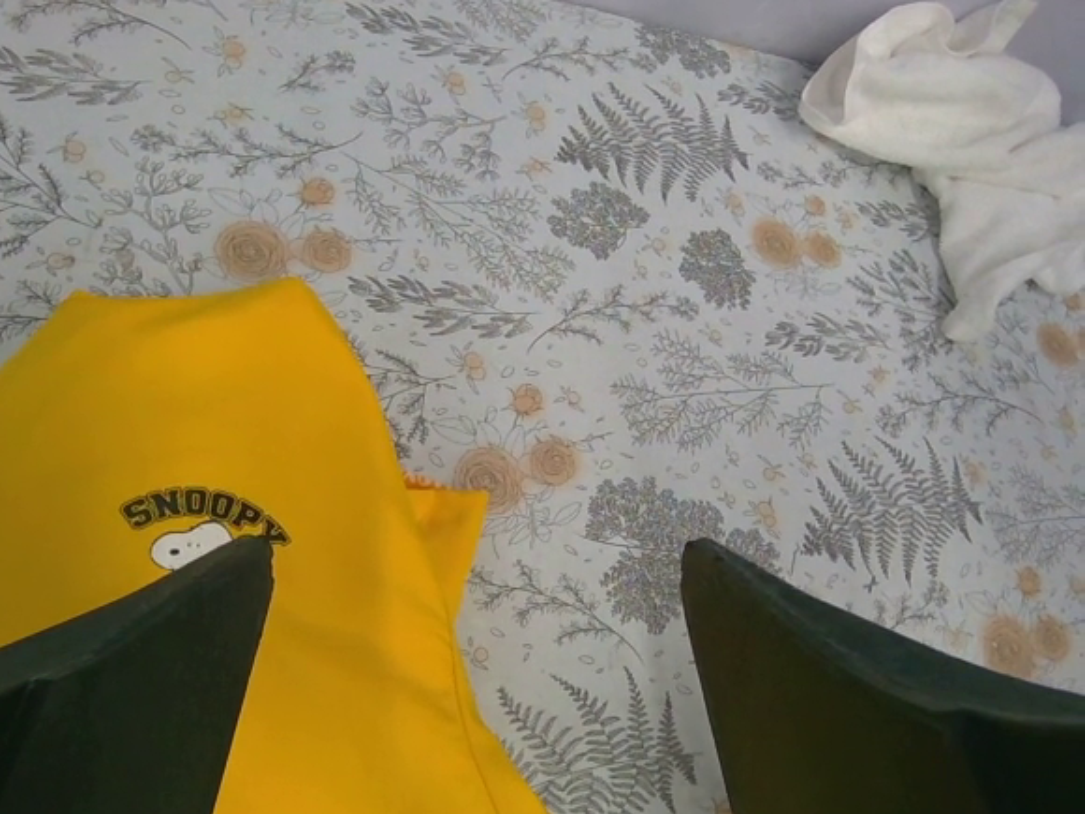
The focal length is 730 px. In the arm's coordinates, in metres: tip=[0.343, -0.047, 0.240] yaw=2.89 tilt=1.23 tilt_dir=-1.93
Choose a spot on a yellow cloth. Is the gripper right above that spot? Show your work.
Yellow cloth: pixel (152, 431)
Going straight down, the gripper lands at: (365, 628)
Gap right in the picture: about -0.090 m
Gap up in the picture: about 0.073 m
Picture right, in the arm's axes = (cos(yaw), sin(yaw)) = (cos(2.89), sin(2.89)) = (-0.969, 0.249)
Picture up, in the arm's axes = (-sin(yaw), cos(yaw)) = (-0.249, -0.969)
Move = gap right * picture right + gap up * picture up = -0.090 * (-0.969, 0.249) + 0.073 * (-0.249, -0.969) = (0.069, -0.093) m
Goal = tip + move = (0.343, -0.047) + (0.069, -0.093) = (0.412, -0.140) m
Distance to move = sqrt(0.069^2 + (-0.093)^2) = 0.116 m
Lined up (within 0.02 m)? 0.116 >= 0.02, so no
